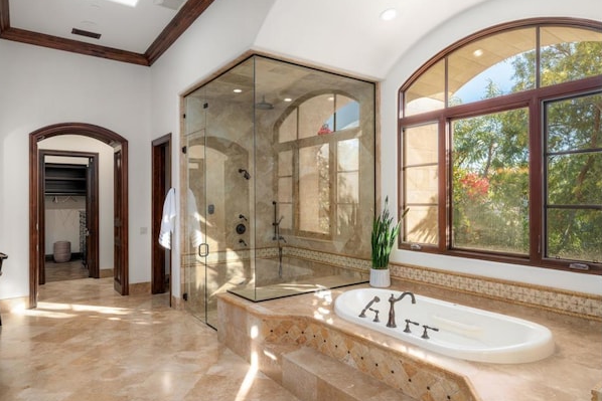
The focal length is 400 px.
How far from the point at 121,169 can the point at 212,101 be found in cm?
213

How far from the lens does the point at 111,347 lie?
3586 mm

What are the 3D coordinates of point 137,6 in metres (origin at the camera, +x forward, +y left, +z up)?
(4.18, 1.71, 2.03)

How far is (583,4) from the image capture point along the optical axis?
2751mm

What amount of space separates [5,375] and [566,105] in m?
4.58

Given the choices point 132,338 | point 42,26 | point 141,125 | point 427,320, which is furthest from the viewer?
point 141,125

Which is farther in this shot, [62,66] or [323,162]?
[62,66]

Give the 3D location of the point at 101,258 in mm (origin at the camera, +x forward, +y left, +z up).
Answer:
(6775, 3382, -989)

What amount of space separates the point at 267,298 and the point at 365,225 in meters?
1.34

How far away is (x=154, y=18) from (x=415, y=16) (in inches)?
111

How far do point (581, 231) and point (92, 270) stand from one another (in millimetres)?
6860

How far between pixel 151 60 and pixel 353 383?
4949 millimetres

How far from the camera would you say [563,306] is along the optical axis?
2.83m

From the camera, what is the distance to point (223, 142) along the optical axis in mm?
4107

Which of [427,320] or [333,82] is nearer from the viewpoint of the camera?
[427,320]

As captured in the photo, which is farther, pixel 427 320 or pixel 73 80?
pixel 73 80

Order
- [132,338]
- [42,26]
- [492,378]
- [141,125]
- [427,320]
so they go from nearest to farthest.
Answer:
[492,378] → [427,320] → [132,338] → [42,26] → [141,125]

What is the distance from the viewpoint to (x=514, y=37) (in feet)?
10.4

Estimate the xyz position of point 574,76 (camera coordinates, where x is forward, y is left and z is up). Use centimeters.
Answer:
(284, -192, 87)

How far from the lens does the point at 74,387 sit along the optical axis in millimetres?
2820

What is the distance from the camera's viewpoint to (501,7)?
3.19 meters

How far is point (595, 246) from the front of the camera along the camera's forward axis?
2748 millimetres

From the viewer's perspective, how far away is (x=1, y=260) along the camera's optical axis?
12.9ft
